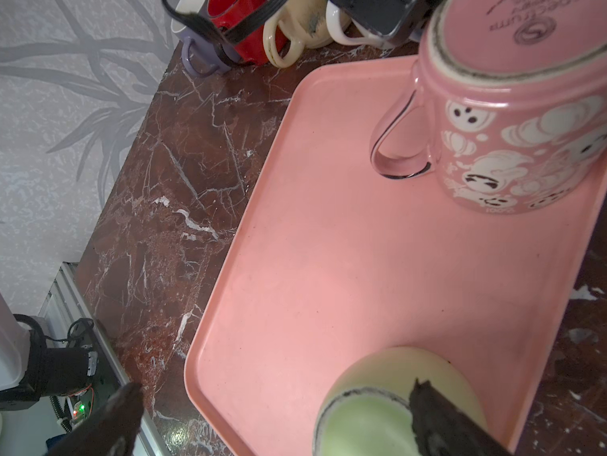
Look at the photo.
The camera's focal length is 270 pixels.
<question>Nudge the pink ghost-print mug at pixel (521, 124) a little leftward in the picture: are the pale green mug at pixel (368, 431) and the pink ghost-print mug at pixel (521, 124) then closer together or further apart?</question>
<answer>closer together</answer>
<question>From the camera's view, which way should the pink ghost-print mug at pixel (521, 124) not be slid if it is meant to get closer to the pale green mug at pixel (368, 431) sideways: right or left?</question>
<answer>right</answer>
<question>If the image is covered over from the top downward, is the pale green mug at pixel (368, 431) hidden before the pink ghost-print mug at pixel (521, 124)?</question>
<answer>no</answer>
